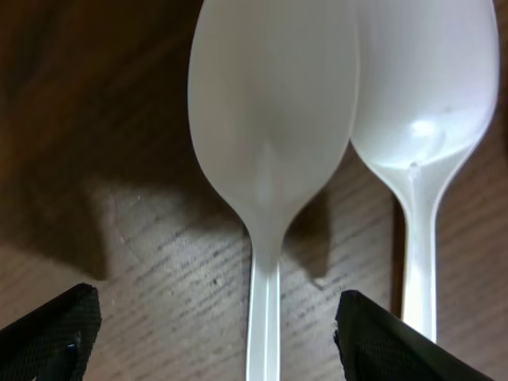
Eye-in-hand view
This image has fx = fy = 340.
[INFO] the white spoon near <429, 38> offset from fingertips: 0.05 m right, then 0.07 m up, then 0.02 m forward
